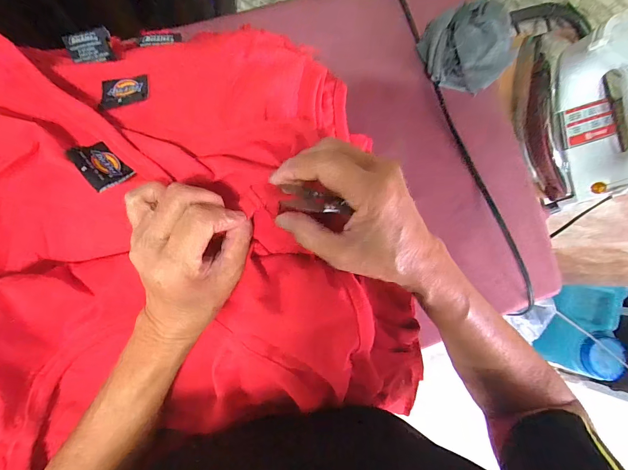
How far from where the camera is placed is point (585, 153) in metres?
0.435

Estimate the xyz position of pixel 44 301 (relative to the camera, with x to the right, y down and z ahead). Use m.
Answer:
(-0.215, 0.053, 0.252)

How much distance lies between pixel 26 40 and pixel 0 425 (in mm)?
439

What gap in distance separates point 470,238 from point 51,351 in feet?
1.551

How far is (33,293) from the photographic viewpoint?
24.6 centimetres

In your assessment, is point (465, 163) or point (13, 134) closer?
point (13, 134)

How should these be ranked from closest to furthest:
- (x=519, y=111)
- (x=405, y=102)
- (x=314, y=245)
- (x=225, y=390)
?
1. (x=314, y=245)
2. (x=225, y=390)
3. (x=405, y=102)
4. (x=519, y=111)

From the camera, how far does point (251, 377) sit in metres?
0.283

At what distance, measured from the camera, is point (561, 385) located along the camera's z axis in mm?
297

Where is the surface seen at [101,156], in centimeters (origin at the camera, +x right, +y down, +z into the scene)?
(-16.6, -6.1, 25.2)

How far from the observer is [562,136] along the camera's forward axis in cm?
44.8

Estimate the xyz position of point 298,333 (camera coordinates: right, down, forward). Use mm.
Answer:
(-12, 71, 235)

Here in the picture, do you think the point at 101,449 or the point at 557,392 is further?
the point at 557,392

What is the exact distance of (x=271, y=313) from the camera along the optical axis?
0.235m

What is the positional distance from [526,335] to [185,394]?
104.1 centimetres

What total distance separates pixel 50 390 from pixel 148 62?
11.48 inches

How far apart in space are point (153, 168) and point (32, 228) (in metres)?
0.126

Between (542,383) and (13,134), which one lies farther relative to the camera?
(542,383)

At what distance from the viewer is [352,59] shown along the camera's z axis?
42.1cm

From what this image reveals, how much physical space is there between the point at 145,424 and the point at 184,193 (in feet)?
0.636

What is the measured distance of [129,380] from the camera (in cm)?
24.4

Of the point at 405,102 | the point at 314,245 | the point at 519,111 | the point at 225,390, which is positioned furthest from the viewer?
the point at 519,111

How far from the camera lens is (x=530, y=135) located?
1.617 ft
